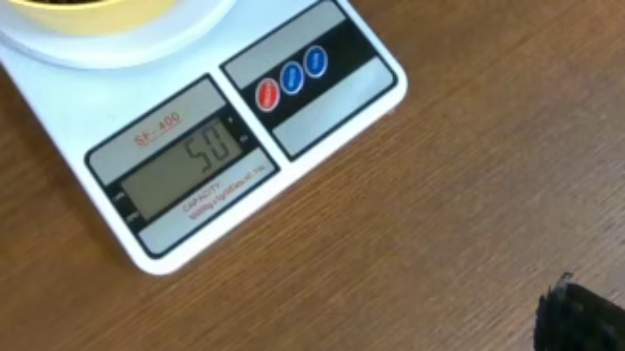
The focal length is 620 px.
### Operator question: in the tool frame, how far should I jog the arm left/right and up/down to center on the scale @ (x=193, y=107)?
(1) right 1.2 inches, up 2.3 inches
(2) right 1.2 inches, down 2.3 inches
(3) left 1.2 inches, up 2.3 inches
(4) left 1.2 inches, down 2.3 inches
(4) left 1.2 inches, down 2.3 inches

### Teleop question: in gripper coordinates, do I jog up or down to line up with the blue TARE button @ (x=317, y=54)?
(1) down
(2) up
(1) down

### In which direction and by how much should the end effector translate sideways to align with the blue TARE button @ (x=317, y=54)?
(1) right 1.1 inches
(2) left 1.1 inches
(1) right 1.1 inches

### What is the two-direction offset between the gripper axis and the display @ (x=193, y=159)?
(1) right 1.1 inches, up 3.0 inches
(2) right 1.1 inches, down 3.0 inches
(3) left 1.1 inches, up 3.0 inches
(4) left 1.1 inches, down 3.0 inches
(4) left 1.1 inches, down 3.0 inches

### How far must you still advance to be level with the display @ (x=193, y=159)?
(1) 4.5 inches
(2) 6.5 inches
(2) 6.5 inches

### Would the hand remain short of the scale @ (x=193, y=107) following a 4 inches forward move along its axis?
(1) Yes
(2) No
(1) Yes

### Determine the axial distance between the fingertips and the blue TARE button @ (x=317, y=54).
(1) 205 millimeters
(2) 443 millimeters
(1) 205 millimeters

